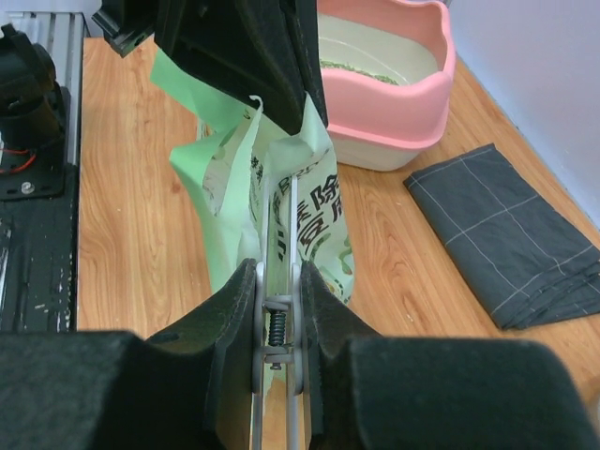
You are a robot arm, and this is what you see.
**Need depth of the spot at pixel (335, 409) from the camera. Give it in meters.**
0.039m

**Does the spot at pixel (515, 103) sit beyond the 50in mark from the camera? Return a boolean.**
false

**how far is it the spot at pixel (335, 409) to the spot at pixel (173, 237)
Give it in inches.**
16.6in

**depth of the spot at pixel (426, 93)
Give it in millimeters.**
420mm

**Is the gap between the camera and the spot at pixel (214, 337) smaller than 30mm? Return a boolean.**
false

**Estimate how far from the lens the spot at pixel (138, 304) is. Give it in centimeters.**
38.5cm

